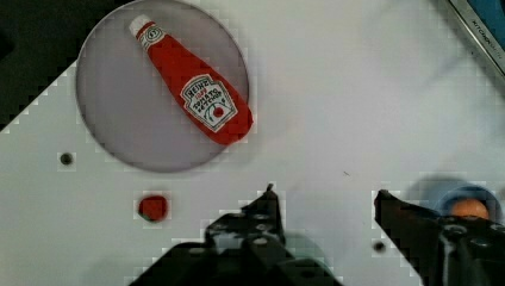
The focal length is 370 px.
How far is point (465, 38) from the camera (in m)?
0.539
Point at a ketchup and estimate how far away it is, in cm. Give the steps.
Pixel: (214, 106)
Opposite edges: (131, 23), (243, 135)
Size in the image = sqrt((243 - 131)^2 + (135 - 23)^2) = 158 px
Actual size ≈ 21.6 cm
Depth = focal length * actual size / size in the image = 370 * 21.6 / 158 = 50.6 cm
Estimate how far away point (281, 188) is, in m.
0.533
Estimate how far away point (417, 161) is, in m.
0.534
